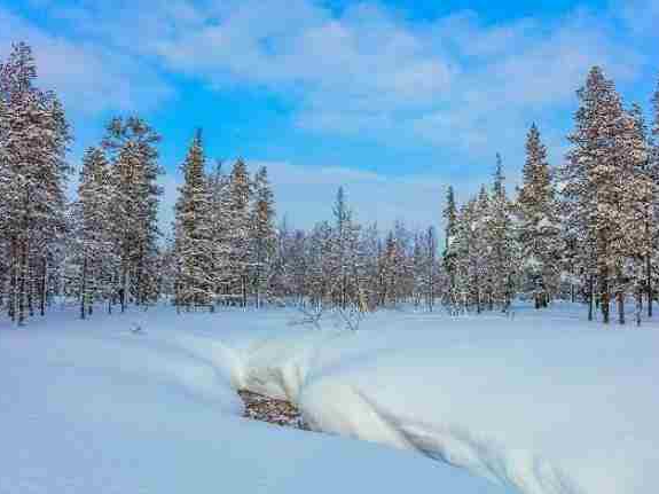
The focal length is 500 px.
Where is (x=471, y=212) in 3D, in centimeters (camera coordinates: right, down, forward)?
(1440, -348, 5042)

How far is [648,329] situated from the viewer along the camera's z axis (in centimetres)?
1342

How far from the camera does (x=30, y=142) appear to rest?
25.1m

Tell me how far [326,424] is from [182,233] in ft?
95.0

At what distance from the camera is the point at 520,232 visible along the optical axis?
3792cm

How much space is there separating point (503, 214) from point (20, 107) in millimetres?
34093

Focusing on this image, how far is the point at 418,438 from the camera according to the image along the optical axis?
9.25 m

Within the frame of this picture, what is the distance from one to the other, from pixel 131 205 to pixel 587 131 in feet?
93.6

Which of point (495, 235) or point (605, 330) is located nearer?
point (605, 330)

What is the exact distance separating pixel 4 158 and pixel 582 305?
4262 centimetres

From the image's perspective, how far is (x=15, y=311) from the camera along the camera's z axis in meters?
26.6

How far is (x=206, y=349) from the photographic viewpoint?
19.9 meters

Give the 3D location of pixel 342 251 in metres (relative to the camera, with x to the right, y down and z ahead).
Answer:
(1.49, 0.53, 58.32)

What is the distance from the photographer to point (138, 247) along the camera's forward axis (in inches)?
1451

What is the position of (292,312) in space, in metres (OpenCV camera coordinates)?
(-2.60, 4.67, 36.29)

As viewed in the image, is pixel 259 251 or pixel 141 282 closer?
pixel 141 282

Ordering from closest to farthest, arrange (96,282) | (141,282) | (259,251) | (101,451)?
(101,451)
(96,282)
(141,282)
(259,251)

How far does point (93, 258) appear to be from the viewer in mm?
30398

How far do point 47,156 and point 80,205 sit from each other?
466cm

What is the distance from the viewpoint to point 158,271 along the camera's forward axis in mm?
45916

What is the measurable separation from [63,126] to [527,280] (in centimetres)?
3388

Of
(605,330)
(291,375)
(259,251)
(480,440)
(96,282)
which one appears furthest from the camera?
(259,251)

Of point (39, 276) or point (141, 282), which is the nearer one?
point (39, 276)
